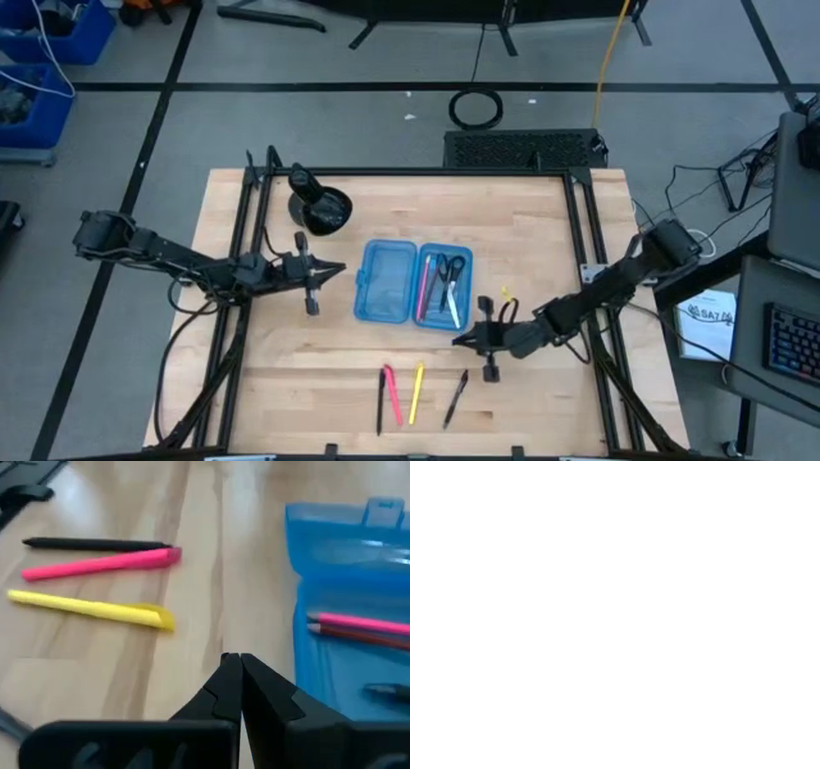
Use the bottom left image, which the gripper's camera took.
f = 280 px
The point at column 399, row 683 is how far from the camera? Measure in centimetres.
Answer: About 16.7 cm.
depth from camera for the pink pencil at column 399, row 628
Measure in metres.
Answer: About 0.187 m.
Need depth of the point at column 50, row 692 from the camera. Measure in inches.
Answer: About 6.6 in.
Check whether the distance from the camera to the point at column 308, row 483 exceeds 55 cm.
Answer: No.
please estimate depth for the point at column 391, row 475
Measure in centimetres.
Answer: About 38.5 cm.
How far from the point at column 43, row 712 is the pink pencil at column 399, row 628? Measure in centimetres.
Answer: About 23.4 cm.
